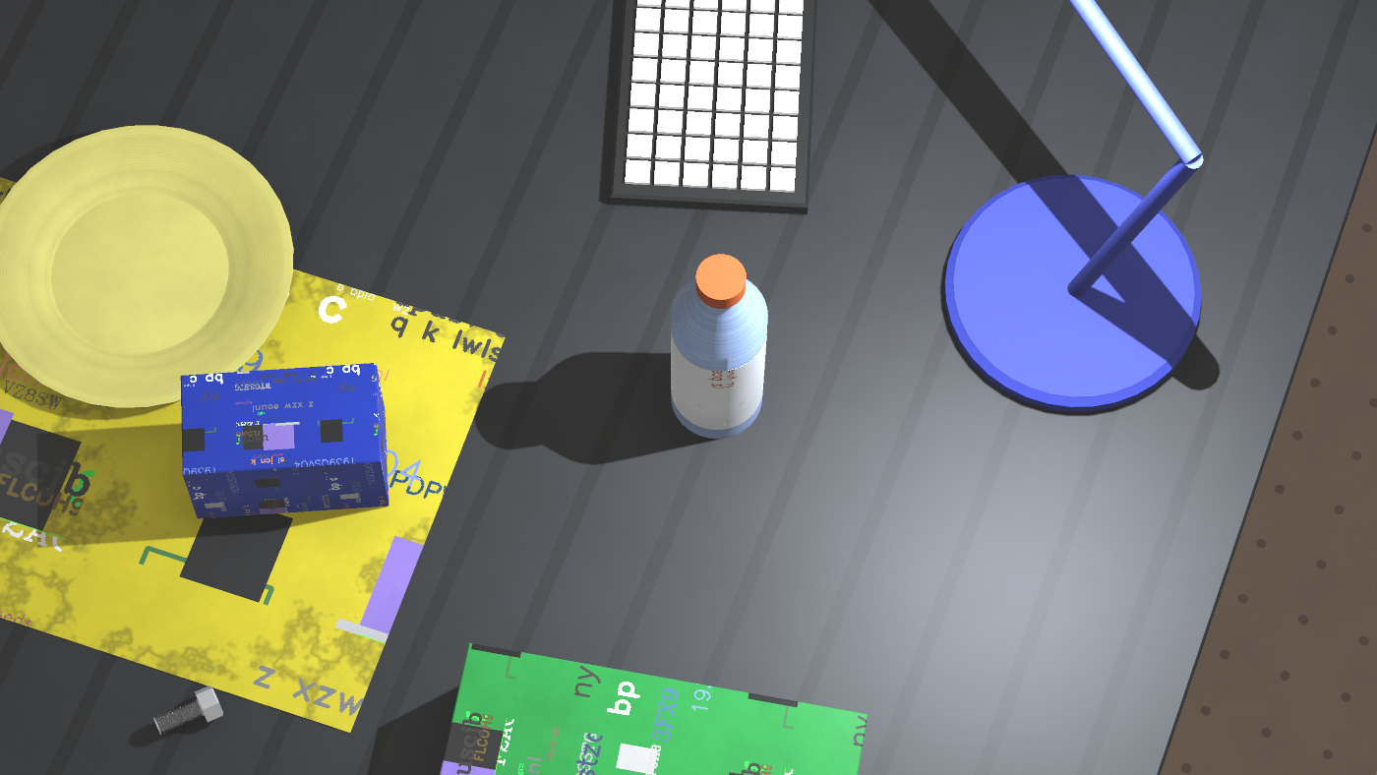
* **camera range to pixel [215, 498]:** 2.19 m
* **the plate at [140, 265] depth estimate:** 2.29 m
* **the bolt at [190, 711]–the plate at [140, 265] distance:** 0.31 m
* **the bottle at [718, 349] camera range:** 2.13 m
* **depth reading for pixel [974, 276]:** 2.28 m
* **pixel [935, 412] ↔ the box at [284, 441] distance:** 0.42 m
